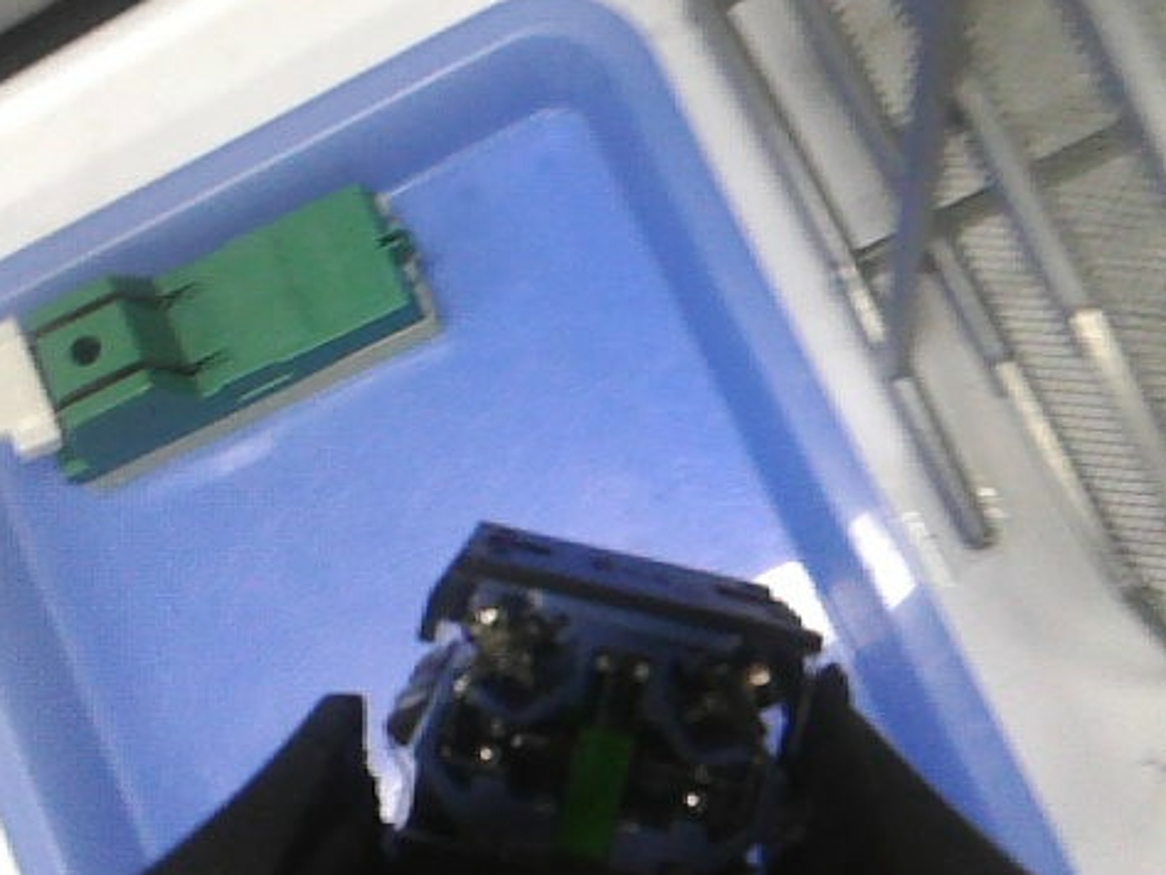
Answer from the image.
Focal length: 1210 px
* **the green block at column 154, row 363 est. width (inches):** 1.8
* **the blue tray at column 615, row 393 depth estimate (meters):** 0.369
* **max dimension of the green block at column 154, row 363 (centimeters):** 10.8
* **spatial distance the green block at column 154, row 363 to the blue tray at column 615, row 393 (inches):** 5.2
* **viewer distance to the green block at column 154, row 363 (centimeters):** 33.6
